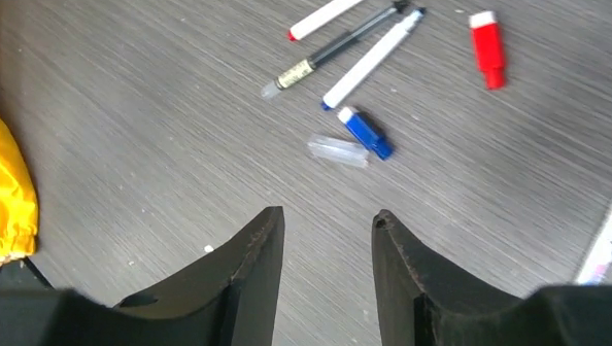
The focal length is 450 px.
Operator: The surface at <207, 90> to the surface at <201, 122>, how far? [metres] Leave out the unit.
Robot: 0.026
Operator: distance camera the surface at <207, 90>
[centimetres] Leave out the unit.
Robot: 35.0
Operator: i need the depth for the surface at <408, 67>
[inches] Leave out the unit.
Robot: 10.2
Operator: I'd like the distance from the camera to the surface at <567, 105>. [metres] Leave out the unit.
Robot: 0.218
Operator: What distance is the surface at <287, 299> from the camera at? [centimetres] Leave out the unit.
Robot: 33.5
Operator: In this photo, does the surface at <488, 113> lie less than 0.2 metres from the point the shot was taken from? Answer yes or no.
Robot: No
